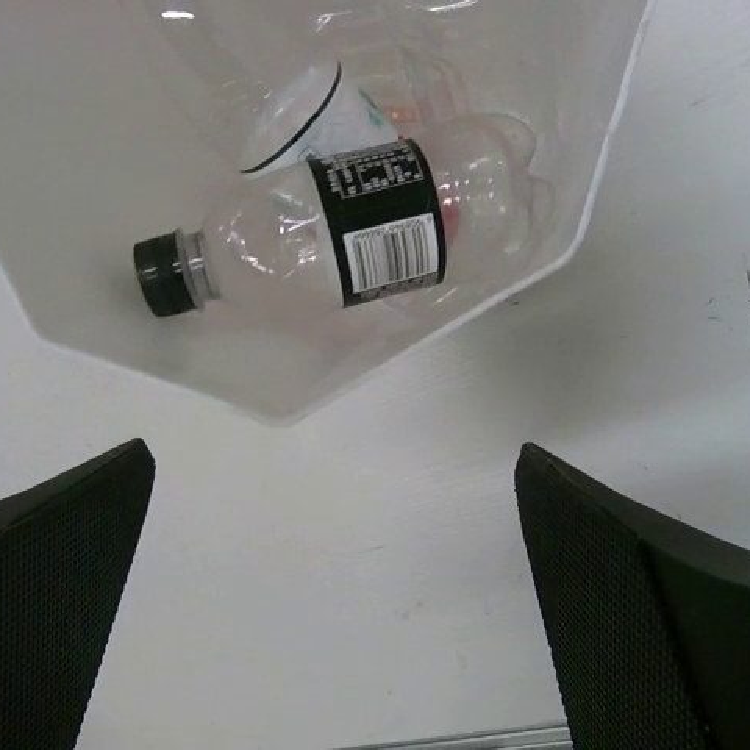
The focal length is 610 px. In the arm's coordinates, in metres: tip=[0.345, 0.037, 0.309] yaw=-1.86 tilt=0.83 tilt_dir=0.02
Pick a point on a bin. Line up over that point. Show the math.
Bin: pixel (14, 172)
Spot straight below the gripper: (481, 366)
Gap right in the picture ≈ -0.131 m
Gap up in the picture ≈ 0.082 m
Picture right, in the arm's axes = (cos(yaw), sin(yaw)) = (cos(-1.86), sin(-1.86)) = (-0.285, -0.958)
Picture up, in the arm's axes = (-sin(yaw), cos(yaw)) = (0.958, -0.285)
Move = gap right · picture right + gap up · picture up = -0.131 · (-0.285, -0.958) + 0.082 · (0.958, -0.285) = (0.116, 0.102) m
Goal = tip + move = (0.345, 0.037) + (0.116, 0.102) = (0.461, 0.139) m
Distance to move = √(0.116² + 0.102²) = 0.154 m
Already lined up (within 0.02 m)? 0.154 ≥ 0.02, so no
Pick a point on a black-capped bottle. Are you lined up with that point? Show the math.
Black-capped bottle: pixel (325, 235)
Spot straight below the gripper: (481, 366)
Gap right in the picture ≈ -0.026 m
Gap up in the picture ≈ 0.061 m
Picture right, in the arm's axes = (cos(yaw), sin(yaw)) = (cos(-1.86), sin(-1.86)) = (-0.285, -0.958)
Picture up, in the arm's axes = (-sin(yaw), cos(yaw)) = (0.958, -0.285)
Move = gap right · picture right + gap up · picture up = -0.026 · (-0.285, -0.958) + 0.061 · (0.958, -0.285) = (0.066, 0.008) m
Goal = tip + move = (0.345, 0.037) + (0.066, 0.008) = (0.411, 0.045) m
Distance to move = √(0.066² + 0.008²) = 0.066 m
Lined up (within 0.02 m)? 0.066 ≥ 0.02, so no
